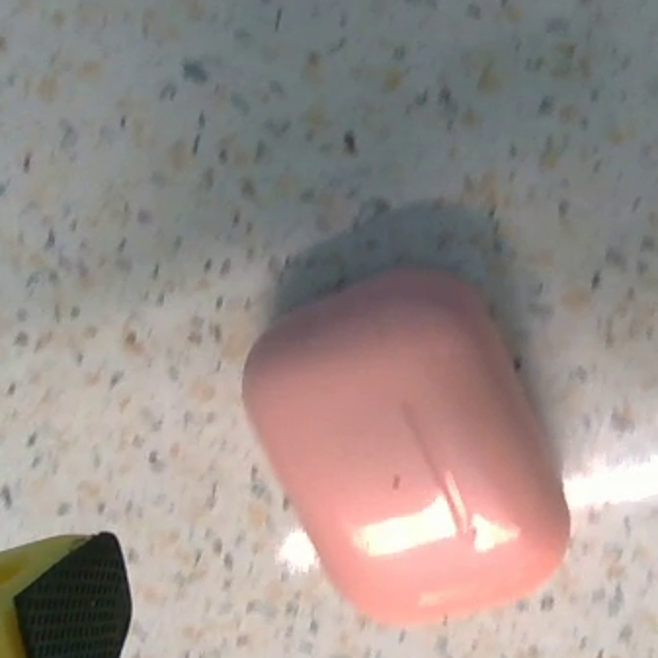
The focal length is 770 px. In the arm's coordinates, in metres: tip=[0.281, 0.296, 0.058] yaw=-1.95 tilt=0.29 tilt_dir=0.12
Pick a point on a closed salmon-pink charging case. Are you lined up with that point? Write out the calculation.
Closed salmon-pink charging case: pixel (407, 440)
Going straight down, the gripper lands at: (454, 472)
Error right in the picture ≈ -0.007 m
Error up in the picture ≈ 0.005 m
Picture right, in the arm's axes = (cos(yaw), sin(yaw)) = (cos(-1.95), sin(-1.95)) = (-0.370, -0.929)
Picture up, in the arm's axes = (-sin(yaw), cos(yaw)) = (0.929, -0.370)
Move = error right × picture right + error up × picture up = -0.007 × (-0.370, -0.929) + 0.005 × (0.929, -0.370) = (0.007, 0.005) m
New position = tip + move = (0.281, 0.296) + (0.007, 0.005) = (0.288, 0.301) m
Length of the move = √(0.007² + 0.005²) = 0.009 m
Lined up (within 0.02 m)? 0.009 < 0.02, so yes
